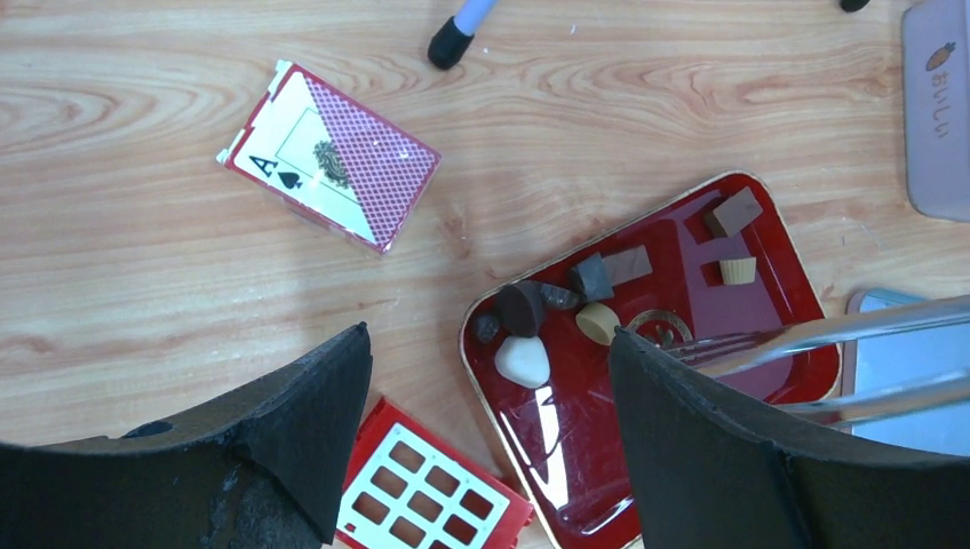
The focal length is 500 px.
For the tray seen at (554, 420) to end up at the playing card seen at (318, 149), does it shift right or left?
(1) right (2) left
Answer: 2
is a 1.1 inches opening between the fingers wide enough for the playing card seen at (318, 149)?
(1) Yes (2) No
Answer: 2
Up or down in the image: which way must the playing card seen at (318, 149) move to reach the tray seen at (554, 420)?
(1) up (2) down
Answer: 2
